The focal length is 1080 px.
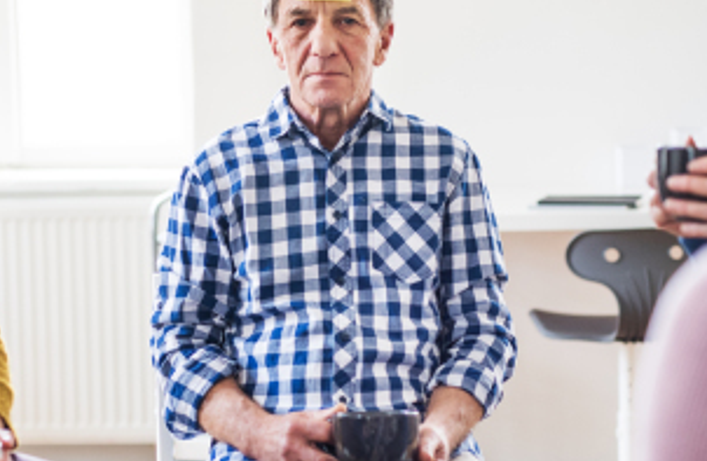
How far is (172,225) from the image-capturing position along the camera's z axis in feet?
6.03

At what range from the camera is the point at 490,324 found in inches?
71.8

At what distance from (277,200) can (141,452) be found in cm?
178

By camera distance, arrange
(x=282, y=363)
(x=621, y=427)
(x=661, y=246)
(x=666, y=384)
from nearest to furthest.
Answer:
1. (x=666, y=384)
2. (x=282, y=363)
3. (x=661, y=246)
4. (x=621, y=427)

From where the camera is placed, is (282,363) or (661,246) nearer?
(282,363)

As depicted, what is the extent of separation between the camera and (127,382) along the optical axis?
3208 mm

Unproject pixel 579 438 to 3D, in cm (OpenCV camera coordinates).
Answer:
(66, 61, 327)

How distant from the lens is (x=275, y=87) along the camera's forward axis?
3.13 meters

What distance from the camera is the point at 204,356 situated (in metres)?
1.74

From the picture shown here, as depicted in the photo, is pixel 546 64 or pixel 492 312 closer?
pixel 492 312

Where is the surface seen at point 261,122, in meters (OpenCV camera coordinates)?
(-0.17, -0.19, 1.93)

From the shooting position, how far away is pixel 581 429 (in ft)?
10.7

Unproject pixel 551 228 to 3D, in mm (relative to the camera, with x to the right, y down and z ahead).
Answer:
(485, -8, 2722)

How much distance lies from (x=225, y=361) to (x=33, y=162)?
6.60ft

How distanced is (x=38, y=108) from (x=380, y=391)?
85.4 inches

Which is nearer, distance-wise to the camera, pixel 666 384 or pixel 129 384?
pixel 666 384

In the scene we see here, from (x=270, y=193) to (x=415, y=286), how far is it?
0.29 metres

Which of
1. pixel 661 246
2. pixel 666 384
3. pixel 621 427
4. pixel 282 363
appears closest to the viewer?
pixel 666 384

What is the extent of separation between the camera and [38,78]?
3485 mm

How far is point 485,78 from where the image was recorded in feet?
10.3

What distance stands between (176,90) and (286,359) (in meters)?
1.95

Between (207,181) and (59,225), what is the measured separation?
4.80 feet

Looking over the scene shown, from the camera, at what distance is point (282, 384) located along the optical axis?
174 centimetres
